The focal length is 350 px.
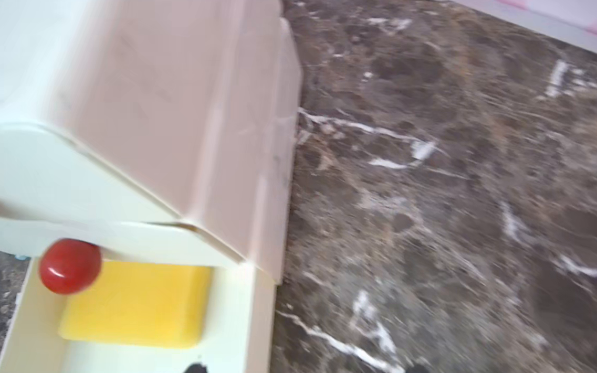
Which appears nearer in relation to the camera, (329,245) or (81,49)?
(81,49)

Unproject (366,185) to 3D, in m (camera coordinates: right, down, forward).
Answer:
(0.059, 0.000, 0.306)

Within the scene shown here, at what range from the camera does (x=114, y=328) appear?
0.898 ft

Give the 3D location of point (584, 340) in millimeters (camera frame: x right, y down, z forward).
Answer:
(186, 94, 229)

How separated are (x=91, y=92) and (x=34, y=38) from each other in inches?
1.04

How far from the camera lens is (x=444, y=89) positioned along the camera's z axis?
0.326 meters

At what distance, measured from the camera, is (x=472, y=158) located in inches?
11.57

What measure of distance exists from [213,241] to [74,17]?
10.8 cm

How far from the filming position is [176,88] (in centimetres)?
14.9

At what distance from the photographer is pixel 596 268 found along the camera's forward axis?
0.243 meters

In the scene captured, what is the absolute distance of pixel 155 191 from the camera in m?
0.136

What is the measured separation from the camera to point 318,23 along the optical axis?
0.397m

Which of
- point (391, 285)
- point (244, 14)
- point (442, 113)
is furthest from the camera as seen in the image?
point (442, 113)

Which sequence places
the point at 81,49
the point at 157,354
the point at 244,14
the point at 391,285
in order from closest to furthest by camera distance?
the point at 81,49 → the point at 244,14 → the point at 391,285 → the point at 157,354

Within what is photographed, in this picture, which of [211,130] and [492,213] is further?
[492,213]

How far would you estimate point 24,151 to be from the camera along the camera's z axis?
112 millimetres

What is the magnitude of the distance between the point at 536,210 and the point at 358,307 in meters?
0.152

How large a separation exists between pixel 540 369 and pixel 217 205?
0.749 ft

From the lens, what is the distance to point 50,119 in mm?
100

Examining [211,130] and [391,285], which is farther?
[391,285]

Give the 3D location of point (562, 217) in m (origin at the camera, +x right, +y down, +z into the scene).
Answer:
(0.196, 0.022, 0.260)

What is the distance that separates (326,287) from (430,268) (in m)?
0.081

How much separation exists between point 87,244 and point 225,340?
130 millimetres
